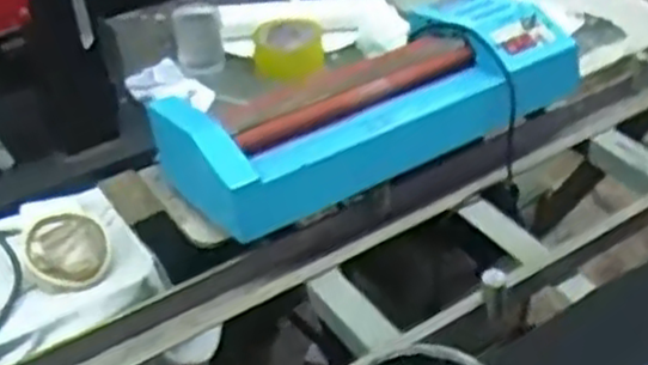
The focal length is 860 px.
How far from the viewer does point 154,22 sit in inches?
54.47

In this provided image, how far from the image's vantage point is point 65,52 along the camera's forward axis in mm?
1080

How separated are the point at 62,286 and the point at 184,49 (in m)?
0.447

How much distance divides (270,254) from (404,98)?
9.55 inches

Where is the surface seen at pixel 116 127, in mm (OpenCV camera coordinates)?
(-265, -70, 1122)

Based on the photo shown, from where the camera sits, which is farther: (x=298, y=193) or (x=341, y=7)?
(x=341, y=7)

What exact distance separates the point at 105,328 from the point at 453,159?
43.7 centimetres

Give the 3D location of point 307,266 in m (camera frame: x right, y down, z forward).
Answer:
(-0.018, 0.093, 0.957)

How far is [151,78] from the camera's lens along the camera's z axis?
4.053 feet

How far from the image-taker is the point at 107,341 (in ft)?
3.000

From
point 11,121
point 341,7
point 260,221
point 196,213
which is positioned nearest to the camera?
point 260,221

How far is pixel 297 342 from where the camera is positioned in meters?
1.833

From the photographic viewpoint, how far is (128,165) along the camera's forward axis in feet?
3.542

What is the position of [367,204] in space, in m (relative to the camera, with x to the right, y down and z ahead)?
(0.050, 0.025, 0.985)

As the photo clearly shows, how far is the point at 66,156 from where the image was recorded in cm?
106.7

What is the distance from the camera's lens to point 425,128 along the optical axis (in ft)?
3.287

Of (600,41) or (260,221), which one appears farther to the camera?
(600,41)

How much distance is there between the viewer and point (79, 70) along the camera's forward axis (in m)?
1.090

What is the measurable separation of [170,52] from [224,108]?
6.07 inches

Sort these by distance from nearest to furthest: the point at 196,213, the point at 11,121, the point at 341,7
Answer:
the point at 196,213 → the point at 11,121 → the point at 341,7

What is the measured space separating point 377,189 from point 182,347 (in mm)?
279

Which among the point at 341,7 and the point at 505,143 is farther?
the point at 341,7

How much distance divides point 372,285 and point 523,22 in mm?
696
